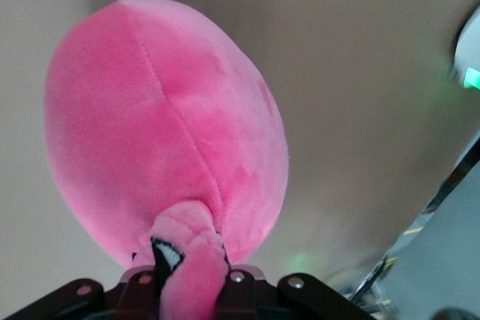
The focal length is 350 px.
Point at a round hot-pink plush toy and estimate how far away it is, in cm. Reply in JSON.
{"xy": [164, 126], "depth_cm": 14.0}
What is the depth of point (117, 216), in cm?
14.4
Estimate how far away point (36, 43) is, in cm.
36.0
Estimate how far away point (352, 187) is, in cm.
74.7
